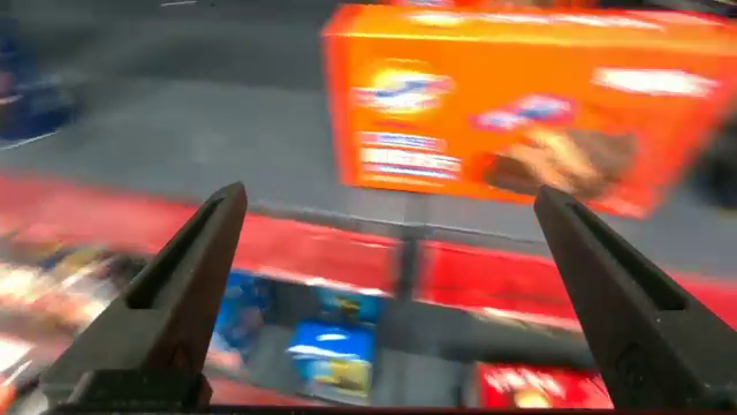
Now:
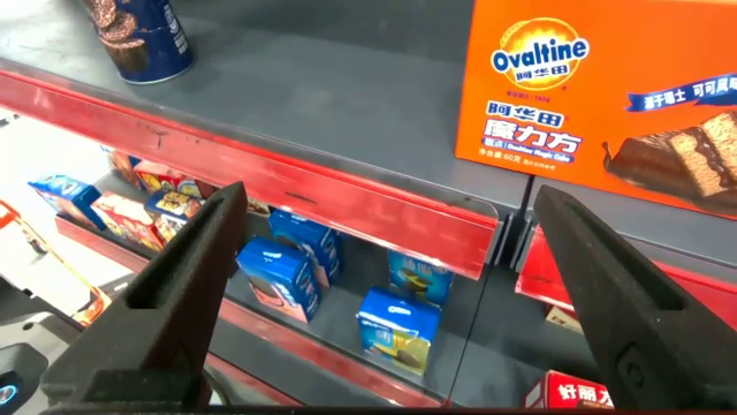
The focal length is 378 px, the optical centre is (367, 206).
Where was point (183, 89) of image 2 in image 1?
[63, 146]
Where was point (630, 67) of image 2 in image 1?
[477, 94]
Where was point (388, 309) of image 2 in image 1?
[323, 338]
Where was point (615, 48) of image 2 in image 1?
[462, 80]
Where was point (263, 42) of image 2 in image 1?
[150, 89]
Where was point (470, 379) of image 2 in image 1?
[413, 390]
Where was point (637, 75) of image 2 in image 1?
[484, 100]
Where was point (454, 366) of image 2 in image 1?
[396, 380]
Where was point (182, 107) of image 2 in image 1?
[62, 167]
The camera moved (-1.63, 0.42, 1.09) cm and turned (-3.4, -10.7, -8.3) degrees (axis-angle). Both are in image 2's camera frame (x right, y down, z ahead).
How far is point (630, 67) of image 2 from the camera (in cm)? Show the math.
Match in image 1: (477, 94)
Lens distortion: small
With the camera's turn undone = (477, 94) rotated by (3.4, 10.7, 8.3) degrees = (581, 83)
Shift in x = 581 - 630 = -49 px
Pixels from centre = 581 - 367 = 214 px
Depth = (focal length * move right - pixels from centre * move ahead) / shift = (378 * (-1.63) - 214 * 1.09) / (-49) = (-616.14 - 233.26) / (-49) = -849.4 / (-49) = 17.3 cm
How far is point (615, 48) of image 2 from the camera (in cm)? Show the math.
Match in image 1: (462, 80)
Lens distortion: small
With the camera's turn undone = (462, 80) rotated by (3.4, 10.7, 8.3) degrees = (566, 66)
Shift in x = 566 - 615 = -49 px
Pixels from centre = 566 - 367 = 199 px
Depth = (focal length * move right - pixels from centre * move ahead) / shift = (378 * (-1.63) - 199 * 1.09) / (-49) = (-616.14 - 216.91) / (-49) = -833.05 / (-49) = 17.0 cm
